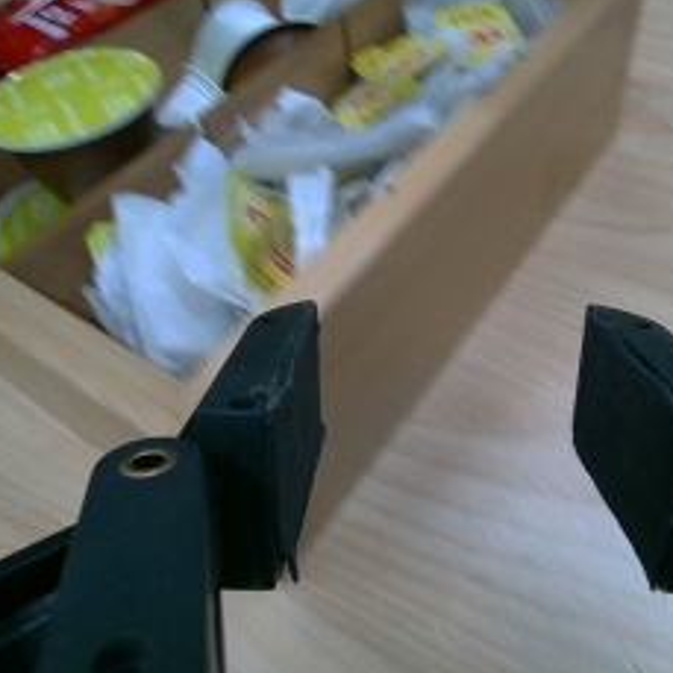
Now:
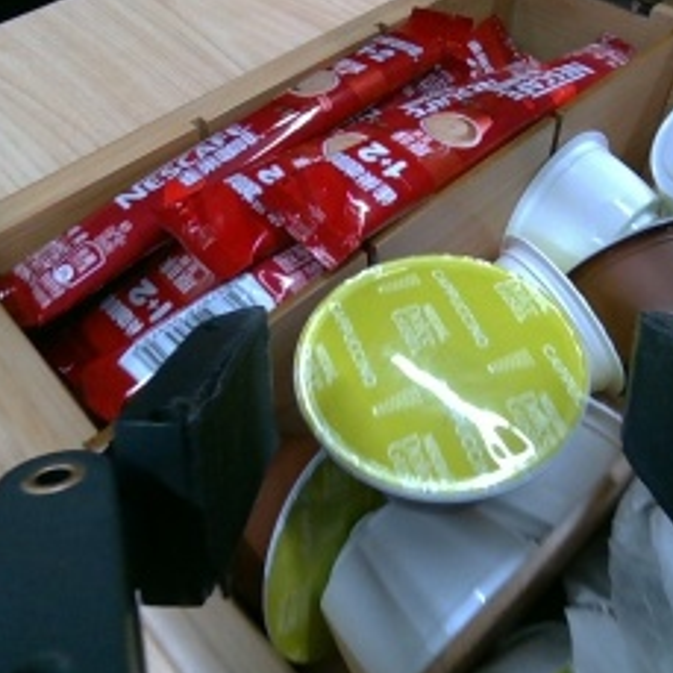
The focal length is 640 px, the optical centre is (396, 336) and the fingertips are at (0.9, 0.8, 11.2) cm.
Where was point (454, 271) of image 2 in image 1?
[88, 56]
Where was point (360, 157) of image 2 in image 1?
[44, 16]
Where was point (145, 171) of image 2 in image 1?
out of view
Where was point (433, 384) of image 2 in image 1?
[59, 102]
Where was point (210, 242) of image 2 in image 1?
out of view
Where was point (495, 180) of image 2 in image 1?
[153, 25]
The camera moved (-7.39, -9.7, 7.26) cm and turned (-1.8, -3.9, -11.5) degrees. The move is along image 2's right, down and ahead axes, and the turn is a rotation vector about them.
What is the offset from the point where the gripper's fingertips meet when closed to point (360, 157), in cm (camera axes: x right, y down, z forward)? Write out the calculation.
Match in image 1: (44, 16)
Lens distortion: small
Corrected for the turn = (44, 16) rotated by (1.8, 3.9, 11.5) degrees = (164, -58)
Parallax in y = -58 - 157 = -215 px
Pixels from centre = -58 - 336 = -394 px
Depth = (focal length · move down - pixels from centre · move ahead) / parallax = (640 · (-9.7) - (-394) · 7.26) / (-215) = (-6208 - (-2860.44)) / (-215) = -3347.56 / (-215) = 15.6 cm
Right of the camera = (x - centre x) · depth / focal length = (360 - 396) · 15.6 / 640 = -0.9 cm
Down from the camera = (y - centre y) · depth / focal length = (157 - 336) · 15.6 / 640 = -4.4 cm
Offset = (right, down, depth) - fingertips = (-0.9, -4.4, 15.6) - (0.9, 0.8, 11.2) = (-1.8, -5.2, 4.4) cm
Between the fingers? no
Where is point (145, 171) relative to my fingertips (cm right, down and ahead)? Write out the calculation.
Match in image 1: out of view, so can't triangulate
Depth by eye ≈ 16.7 cm
Right of the camera = (x - centre x) · depth / focal length = (145 - 396) · 16.7 / 640 = -6.5 cm
Down from the camera = (y - centre y) · depth / focal length = (171 - 336) · 16.7 / 640 = -4.3 cm
Offset = (right, down, depth) - fingertips = (-6.5, -4.3, 16.7) - (0.9, 0.8, 11.2) = (-7.4, -5.1, 5.5) cm
Between the fingers? no
